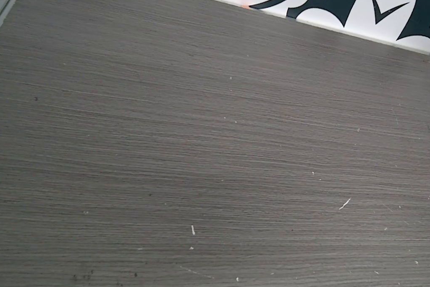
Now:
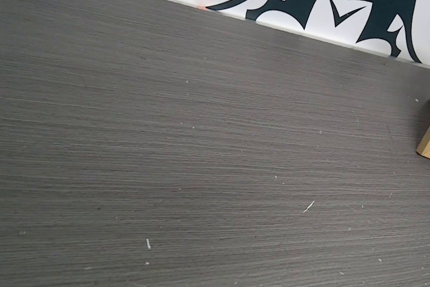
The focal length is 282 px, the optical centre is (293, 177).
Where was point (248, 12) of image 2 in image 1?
[289, 10]
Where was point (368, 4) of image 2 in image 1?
[411, 0]
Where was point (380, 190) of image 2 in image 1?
[418, 191]
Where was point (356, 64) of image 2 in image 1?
[396, 61]
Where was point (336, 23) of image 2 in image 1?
[377, 20]
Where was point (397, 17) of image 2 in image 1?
out of view
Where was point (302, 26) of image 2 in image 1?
[342, 23]
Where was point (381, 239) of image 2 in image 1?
[419, 241]
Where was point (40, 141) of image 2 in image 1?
[101, 131]
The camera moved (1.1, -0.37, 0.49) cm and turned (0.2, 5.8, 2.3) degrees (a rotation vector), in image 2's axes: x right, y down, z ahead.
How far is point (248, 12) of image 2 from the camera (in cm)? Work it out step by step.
Match in image 1: (289, 10)
Lens distortion: small, but non-square pixels can throw off triangulation
Depth ≈ 52.9 cm
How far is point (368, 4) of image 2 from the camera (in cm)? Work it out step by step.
Match in image 1: (411, 0)
Lens distortion: small, but non-square pixels can throw off triangulation
Depth ≈ 56.3 cm
